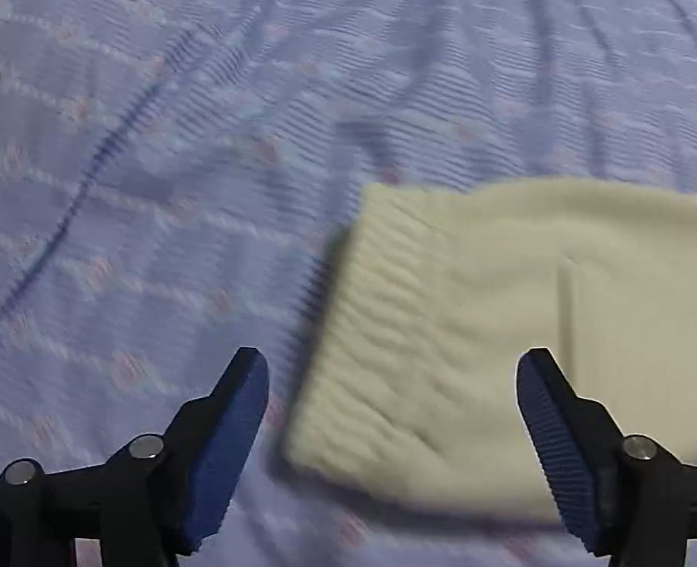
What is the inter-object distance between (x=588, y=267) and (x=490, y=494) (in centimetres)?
13.5

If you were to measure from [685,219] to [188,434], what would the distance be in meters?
0.31

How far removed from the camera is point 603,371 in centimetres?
21.0

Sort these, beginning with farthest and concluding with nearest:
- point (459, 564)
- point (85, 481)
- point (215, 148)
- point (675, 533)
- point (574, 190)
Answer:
point (215, 148) > point (574, 190) > point (459, 564) > point (85, 481) > point (675, 533)

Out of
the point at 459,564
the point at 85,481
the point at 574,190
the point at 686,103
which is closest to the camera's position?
the point at 85,481

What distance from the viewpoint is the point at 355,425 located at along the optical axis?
0.614 ft

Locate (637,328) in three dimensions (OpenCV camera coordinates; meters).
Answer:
(0.160, 0.029, 0.226)

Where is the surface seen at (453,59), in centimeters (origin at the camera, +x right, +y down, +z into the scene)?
(8.4, -18.1, 34.2)

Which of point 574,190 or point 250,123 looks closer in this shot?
point 574,190

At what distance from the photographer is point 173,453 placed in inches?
3.13

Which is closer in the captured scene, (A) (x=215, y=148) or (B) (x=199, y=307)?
(B) (x=199, y=307)

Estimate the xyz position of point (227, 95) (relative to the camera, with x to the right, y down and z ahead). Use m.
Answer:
(-0.089, -0.131, 0.306)

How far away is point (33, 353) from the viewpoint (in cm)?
23.3

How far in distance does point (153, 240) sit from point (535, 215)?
0.738ft

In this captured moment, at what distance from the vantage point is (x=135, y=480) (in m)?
0.07

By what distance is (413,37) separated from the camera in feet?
1.17

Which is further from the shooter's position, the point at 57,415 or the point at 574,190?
the point at 574,190

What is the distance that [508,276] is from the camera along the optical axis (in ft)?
0.73

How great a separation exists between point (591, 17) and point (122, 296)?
0.53 metres

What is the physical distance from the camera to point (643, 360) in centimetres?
21.8

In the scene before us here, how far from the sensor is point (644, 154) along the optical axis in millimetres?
306

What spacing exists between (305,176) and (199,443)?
0.22 meters

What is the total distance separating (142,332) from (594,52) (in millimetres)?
452
